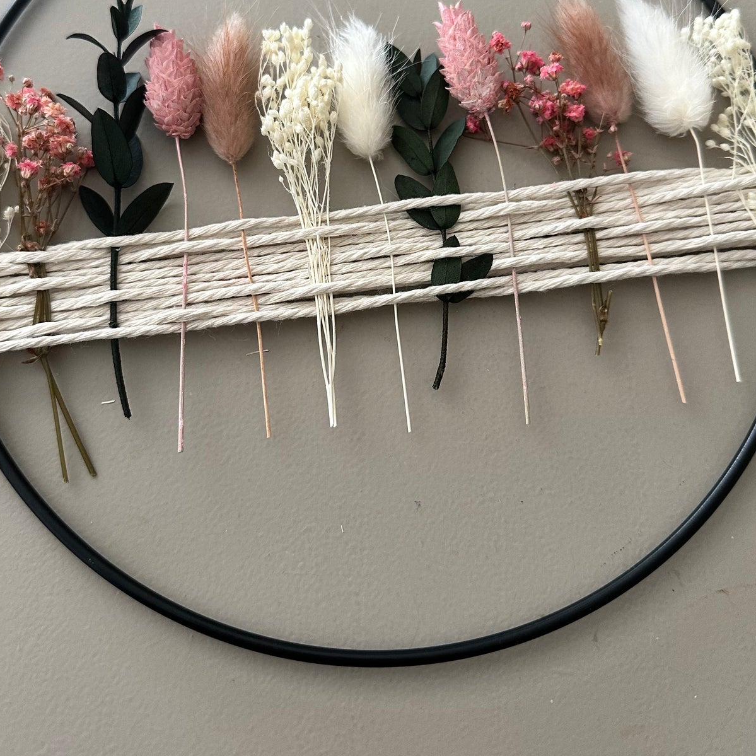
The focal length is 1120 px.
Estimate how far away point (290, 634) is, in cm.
30.9
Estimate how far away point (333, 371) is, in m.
0.318
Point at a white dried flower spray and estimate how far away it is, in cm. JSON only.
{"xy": [367, 118], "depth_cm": 31.9}
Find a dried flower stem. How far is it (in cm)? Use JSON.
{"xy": [183, 306], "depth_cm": 31.5}
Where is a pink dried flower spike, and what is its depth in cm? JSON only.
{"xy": [478, 103], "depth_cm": 32.3}
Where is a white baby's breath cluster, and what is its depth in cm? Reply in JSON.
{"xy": [305, 154], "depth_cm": 32.7}
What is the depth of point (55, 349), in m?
0.320
